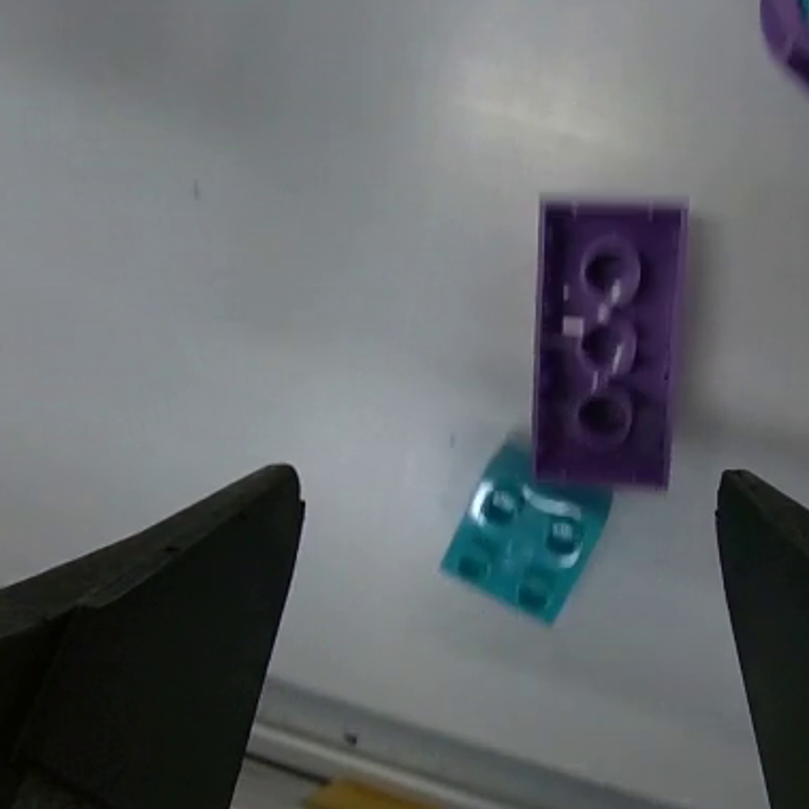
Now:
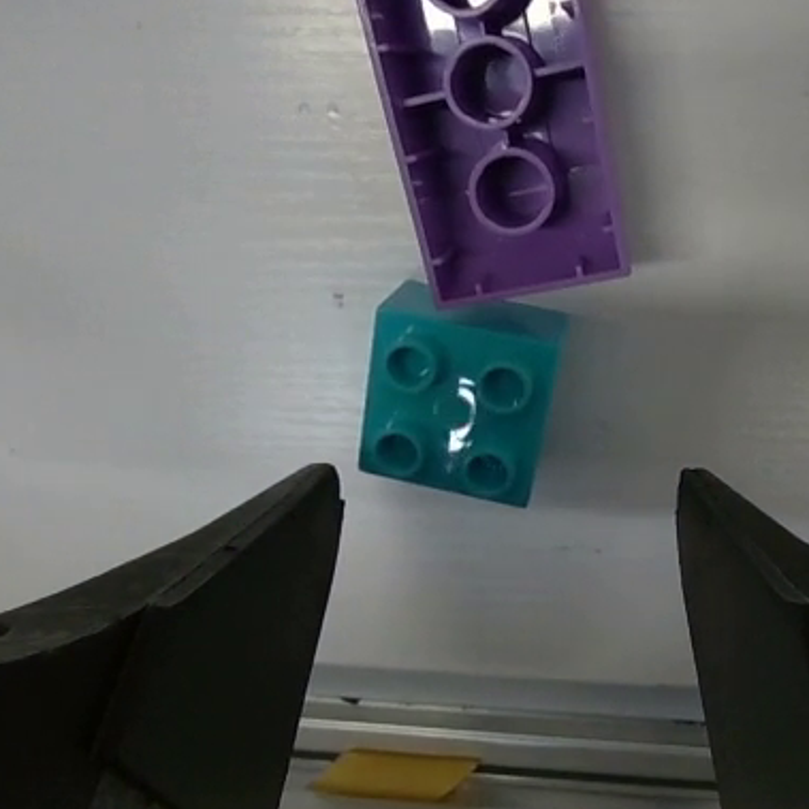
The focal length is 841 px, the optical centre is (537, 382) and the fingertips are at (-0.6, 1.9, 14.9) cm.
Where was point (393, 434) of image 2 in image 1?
[473, 554]
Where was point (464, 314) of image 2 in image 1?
[545, 485]
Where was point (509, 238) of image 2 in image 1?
[592, 445]
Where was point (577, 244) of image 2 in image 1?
[636, 462]
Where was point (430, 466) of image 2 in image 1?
[493, 581]
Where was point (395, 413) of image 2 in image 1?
[478, 538]
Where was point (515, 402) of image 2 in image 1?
[566, 553]
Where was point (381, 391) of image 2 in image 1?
[471, 520]
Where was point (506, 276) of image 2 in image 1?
[583, 469]
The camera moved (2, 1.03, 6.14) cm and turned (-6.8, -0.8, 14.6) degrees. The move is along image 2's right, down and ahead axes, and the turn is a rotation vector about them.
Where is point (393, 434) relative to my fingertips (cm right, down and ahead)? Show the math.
Match in image 1: (473, 554)
Lens distortion: small
With the camera's turn undone = (473, 554) rotated by (6.8, 0.8, -14.6) degrees = (518, 462)
Disparity in x = 518 - 393 = 125 px
Pixels from centre = 518 - 537 = -19 px
Depth = (focal length × move right - pixels from centre × move ahead) / disparity = (841 × 2 - (-19) × 6.14) / 125 = (1682 - (-116.66)) / 125 = 1798.66 / 125 = 14.4 cm
Right of the camera = (x - centre x) × depth / focal length = (393 - 537) × 14.4 / 841 = -2.5 cm
Down from the camera = (y - centre y) × depth / focal length = (434 - 382) × 14.4 / 841 = 0.9 cm
Offset = (right, down, depth) - fingertips = (-2.5, 0.9, 14.4) - (-0.6, 1.9, 14.9) = (-1.9, -1.0, -0.5) cm
Between the fingers? maybe
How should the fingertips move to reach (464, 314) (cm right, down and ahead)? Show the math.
Match in image 1: (545, 485)
Lens distortion: small
With the camera's turn undone = (545, 485) rotated by (6.8, 0.8, -14.6) degrees = (569, 379)
Disparity in x = 569 - 464 = 105 px
Pixels from centre = 569 - 537 = 32 px
Depth = (focal length × move right - pixels from centre × move ahead) / disparity = (841 × 2 - 32 × 6.14) / 105 = (1682 - 196.48) / 105 = 1485.52 / 105 = 14.1 cm
Right of the camera = (x - centre x) × depth / focal length = (464 - 537) × 14.1 / 841 = -1.2 cm
Down from the camera = (y - centre y) × depth / focal length = (314 - 382) × 14.1 / 841 = -1.1 cm
Offset = (right, down, depth) - fingertips = (-1.2, -1.1, 14.1) - (-0.6, 1.9, 14.9) = (-0.6, -3.0, -0.8) cm
Between the fingers? no
